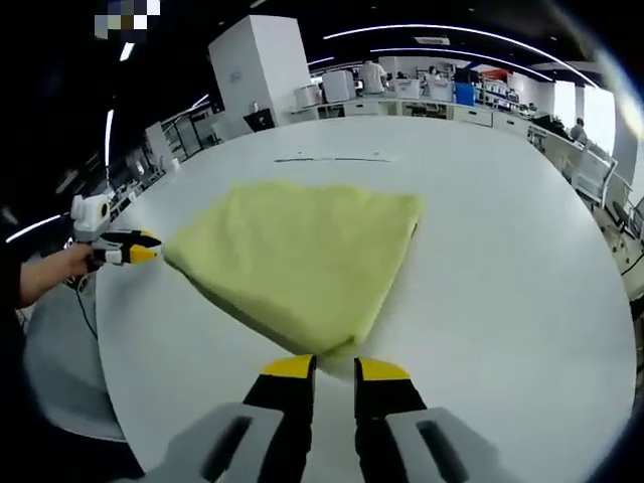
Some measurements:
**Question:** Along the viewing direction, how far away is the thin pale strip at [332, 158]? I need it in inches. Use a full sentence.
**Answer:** Looking through the camera, the thin pale strip at [332, 158] is about 15.9 inches away.

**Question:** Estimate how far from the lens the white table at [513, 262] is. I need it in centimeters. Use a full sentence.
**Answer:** The estimated depth of the white table at [513, 262] from the camera is 14.9 centimeters.

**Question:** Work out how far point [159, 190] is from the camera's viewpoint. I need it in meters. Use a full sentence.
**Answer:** The camera is separated from point [159, 190] by 0.761 meters.

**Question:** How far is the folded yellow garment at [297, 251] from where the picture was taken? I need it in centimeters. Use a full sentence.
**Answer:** The estimated depth of the folded yellow garment at [297, 251] from the camera is 20.7 centimeters.

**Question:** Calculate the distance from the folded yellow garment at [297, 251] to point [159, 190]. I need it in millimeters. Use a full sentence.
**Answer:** The segment joining the folded yellow garment at [297, 251] and point [159, 190] has a length of 1048 millimeters.

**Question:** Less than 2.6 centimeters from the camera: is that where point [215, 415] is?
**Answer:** no

